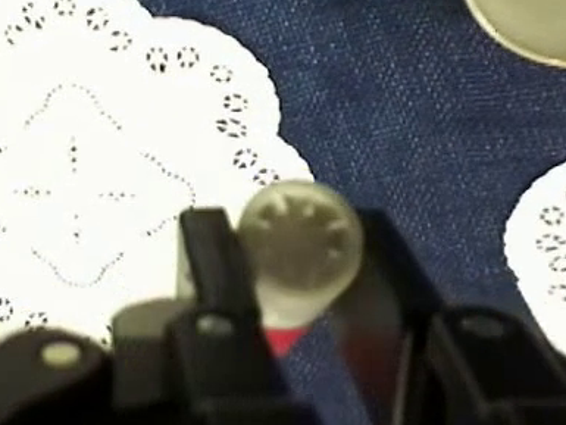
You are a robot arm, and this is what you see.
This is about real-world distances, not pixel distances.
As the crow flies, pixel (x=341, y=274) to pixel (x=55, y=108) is 401 millimeters.
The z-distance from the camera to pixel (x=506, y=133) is 548 millimeters.
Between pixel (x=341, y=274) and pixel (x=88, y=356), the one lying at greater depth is pixel (x=341, y=274).
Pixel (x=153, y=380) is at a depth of 125 millimeters.
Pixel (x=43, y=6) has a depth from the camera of 506 millimeters.
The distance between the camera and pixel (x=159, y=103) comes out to 538 millimeters.
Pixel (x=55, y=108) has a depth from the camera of 540 millimeters.
